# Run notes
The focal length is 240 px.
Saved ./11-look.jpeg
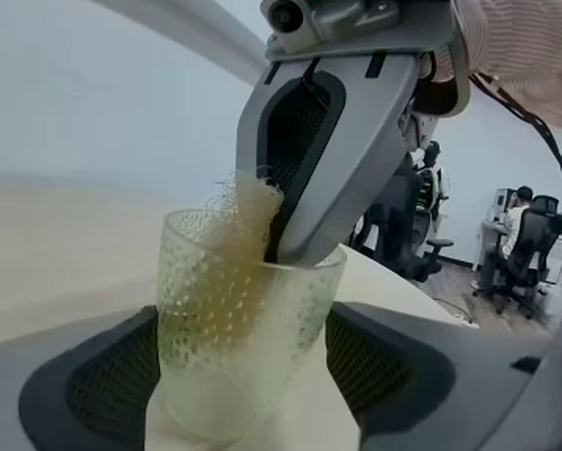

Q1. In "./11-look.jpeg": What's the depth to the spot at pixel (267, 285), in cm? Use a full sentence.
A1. The distance from the camera to the spot at pixel (267, 285) is 8.2 cm.

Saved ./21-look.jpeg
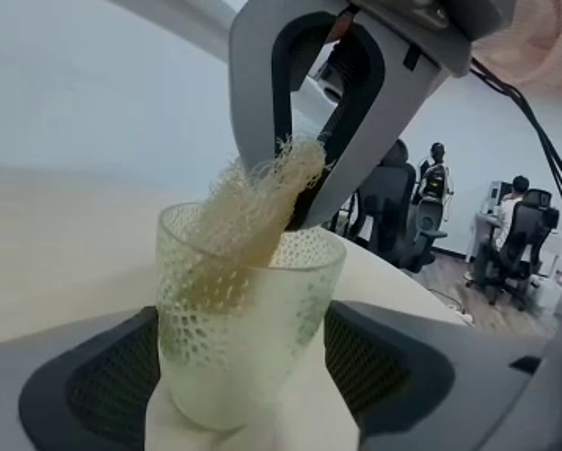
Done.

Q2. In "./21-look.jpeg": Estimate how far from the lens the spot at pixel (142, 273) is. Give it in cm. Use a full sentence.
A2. The spot at pixel (142, 273) appears at a camera distance of 21.0 cm.

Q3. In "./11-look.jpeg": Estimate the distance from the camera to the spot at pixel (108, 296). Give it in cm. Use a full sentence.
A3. The distance between the lens and the spot at pixel (108, 296) is 16.8 cm.

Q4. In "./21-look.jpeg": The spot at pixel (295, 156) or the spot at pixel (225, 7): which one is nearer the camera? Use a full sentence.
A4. Between the spot at pixel (295, 156) and the spot at pixel (225, 7), the one that comes first in depth is the spot at pixel (295, 156).

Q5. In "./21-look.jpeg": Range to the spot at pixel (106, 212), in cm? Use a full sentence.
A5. The estimated depth of the spot at pixel (106, 212) from the camera is 33.6 cm.

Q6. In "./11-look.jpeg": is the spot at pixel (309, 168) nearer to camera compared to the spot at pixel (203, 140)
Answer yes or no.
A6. yes

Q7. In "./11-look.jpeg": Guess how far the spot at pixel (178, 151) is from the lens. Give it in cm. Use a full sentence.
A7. The spot at pixel (178, 151) is at a depth of 83.8 cm.

